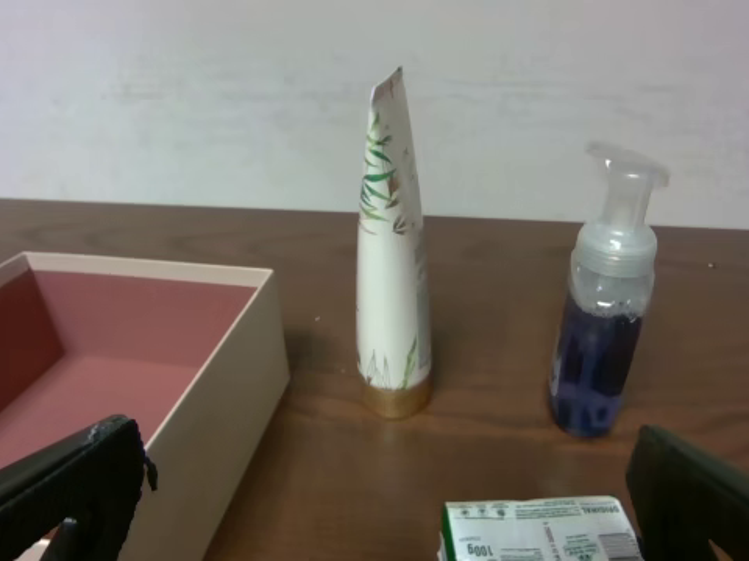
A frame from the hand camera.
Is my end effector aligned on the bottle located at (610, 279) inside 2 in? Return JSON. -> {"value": false}
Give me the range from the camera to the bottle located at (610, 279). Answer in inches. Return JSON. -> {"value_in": 10.4}
